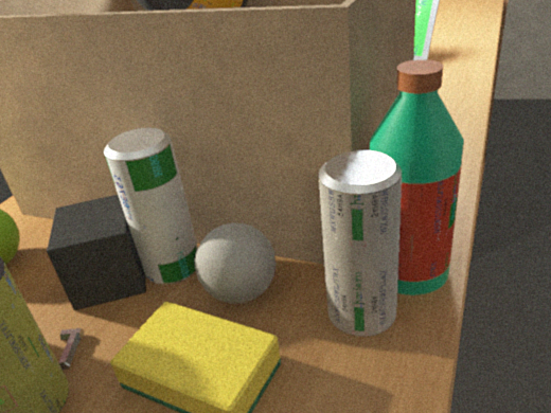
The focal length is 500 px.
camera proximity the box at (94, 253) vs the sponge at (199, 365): the sponge
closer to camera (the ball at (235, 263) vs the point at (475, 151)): the ball at (235, 263)
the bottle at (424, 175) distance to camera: 13.6 inches
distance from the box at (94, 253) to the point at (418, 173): 10.4 inches
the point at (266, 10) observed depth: 13.6 inches
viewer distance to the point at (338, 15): 12.9 inches
